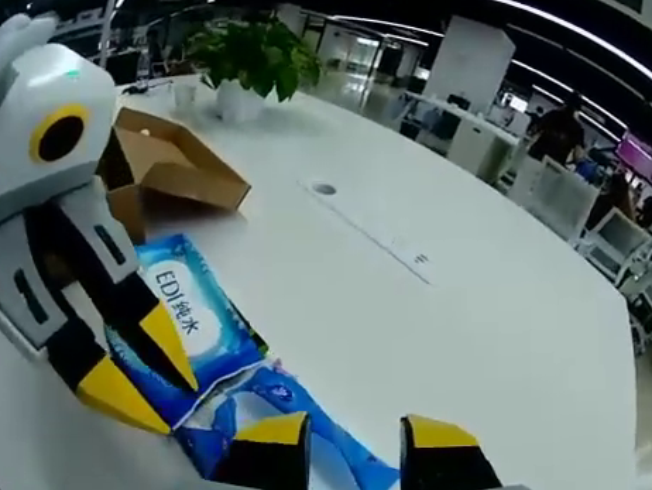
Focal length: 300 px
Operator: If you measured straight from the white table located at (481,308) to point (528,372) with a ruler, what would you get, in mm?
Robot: 112
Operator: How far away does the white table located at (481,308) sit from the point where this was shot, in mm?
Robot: 364
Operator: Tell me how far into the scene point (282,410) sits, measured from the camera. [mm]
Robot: 160
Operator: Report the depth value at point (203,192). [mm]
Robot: 342
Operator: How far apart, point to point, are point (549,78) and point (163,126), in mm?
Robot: 6899
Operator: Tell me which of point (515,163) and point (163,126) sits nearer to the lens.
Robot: point (163,126)
